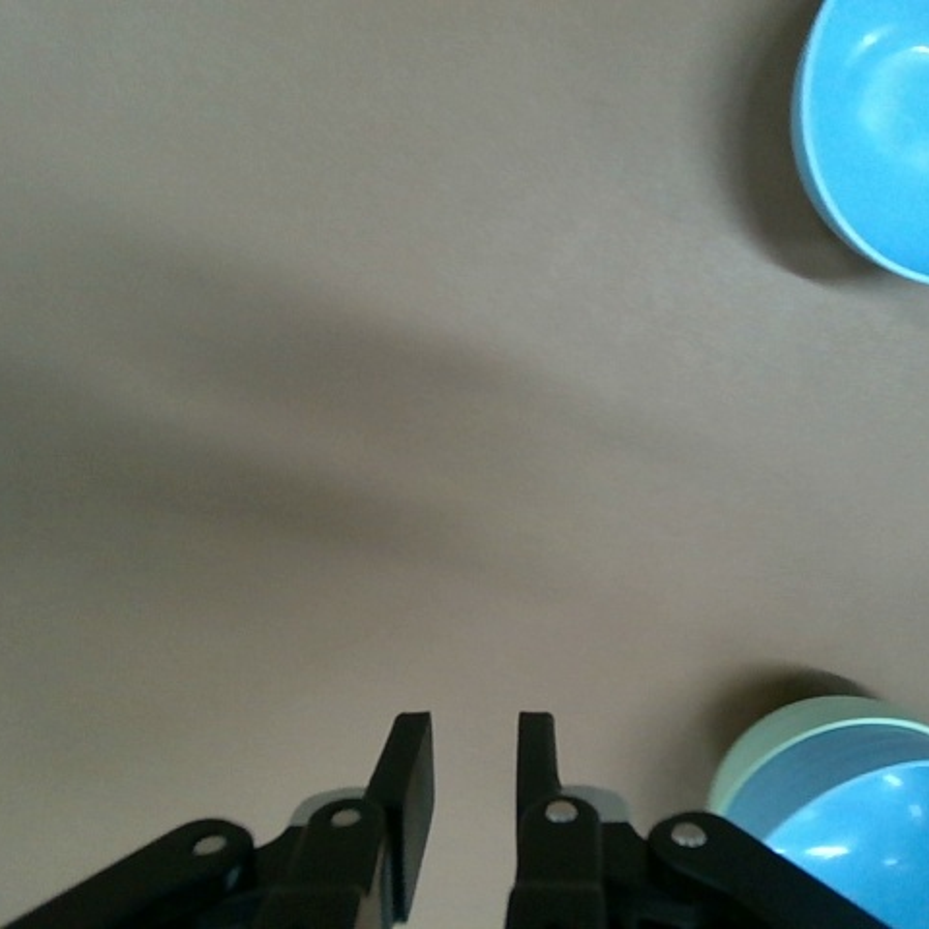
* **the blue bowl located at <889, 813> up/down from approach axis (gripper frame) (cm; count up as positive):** -12.3
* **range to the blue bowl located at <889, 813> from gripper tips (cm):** 29.7
